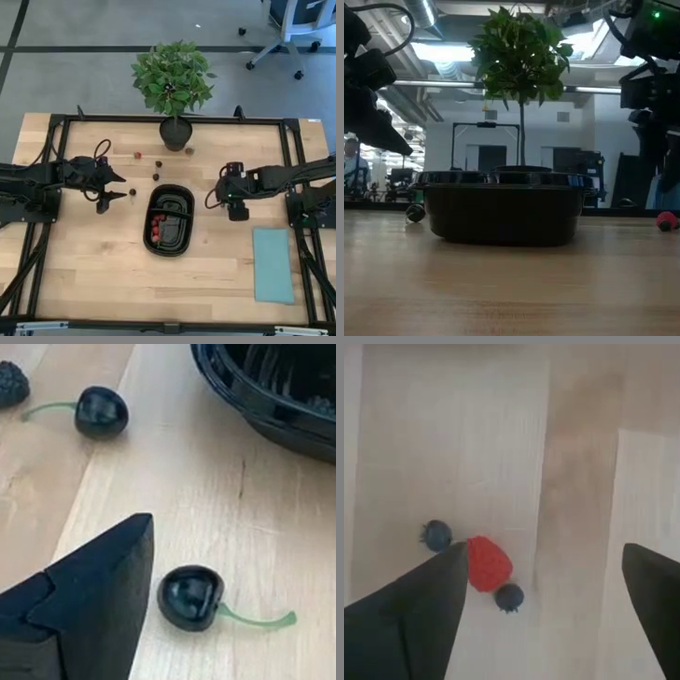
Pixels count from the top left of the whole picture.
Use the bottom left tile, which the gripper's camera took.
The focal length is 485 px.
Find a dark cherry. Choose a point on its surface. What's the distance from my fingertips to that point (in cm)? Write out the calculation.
Where the fingertips would meet: pixel (262, 537), depth: about 11.0 cm
Dark cherry: pixel (188, 600), depth: about 17.8 cm
Ahead = object depth - fingertip depth = 17.8 - 11.0 = 6.8 cm
Right of the fingertips: about -2.1 cm
Down from the fingertips: about 3.5 cm
Straight-line distance = sqrt(ahead^2 + right^2 + down^2) = sqrt(6.8^2 + (-2.1)^2 + 3.5^2) = 7.9 cm
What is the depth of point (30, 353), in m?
0.270
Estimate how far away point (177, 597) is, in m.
0.179
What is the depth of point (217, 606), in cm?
18.3
